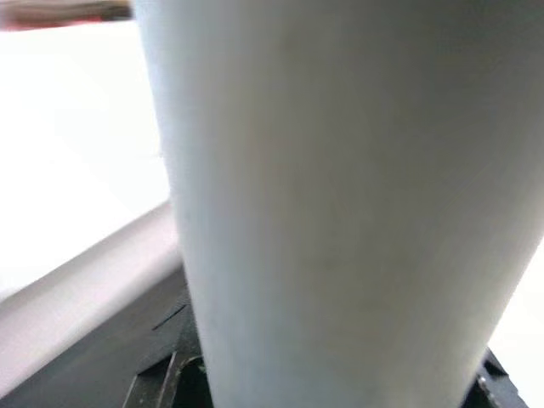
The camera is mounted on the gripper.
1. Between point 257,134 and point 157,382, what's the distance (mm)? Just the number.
51
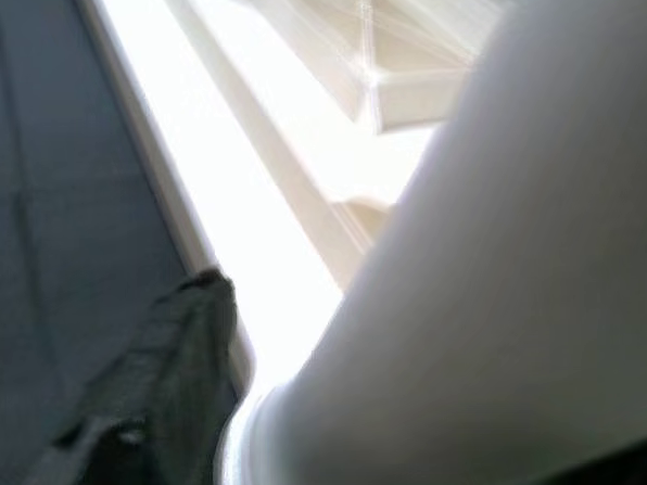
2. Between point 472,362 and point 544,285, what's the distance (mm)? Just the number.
17
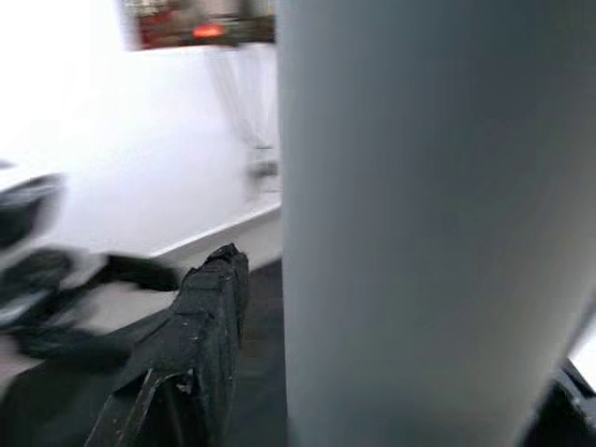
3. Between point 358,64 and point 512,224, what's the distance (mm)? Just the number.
26
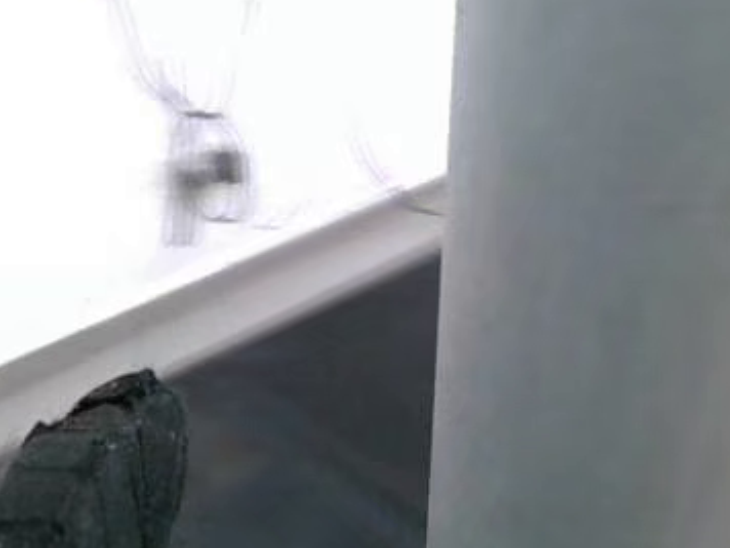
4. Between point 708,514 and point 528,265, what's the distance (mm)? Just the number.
24
